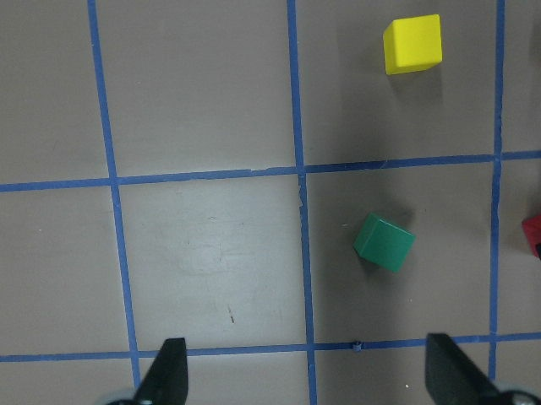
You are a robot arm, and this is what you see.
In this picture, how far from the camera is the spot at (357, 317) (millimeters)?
roughly 541 millimeters
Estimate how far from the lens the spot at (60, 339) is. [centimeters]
roughly 56.6 centimeters
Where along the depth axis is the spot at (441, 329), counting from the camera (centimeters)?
roughly 54.3 centimeters
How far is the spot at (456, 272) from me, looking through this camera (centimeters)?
roughly 52.5 centimeters
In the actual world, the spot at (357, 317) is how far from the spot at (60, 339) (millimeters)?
roughly 423 millimeters
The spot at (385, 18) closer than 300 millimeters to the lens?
no
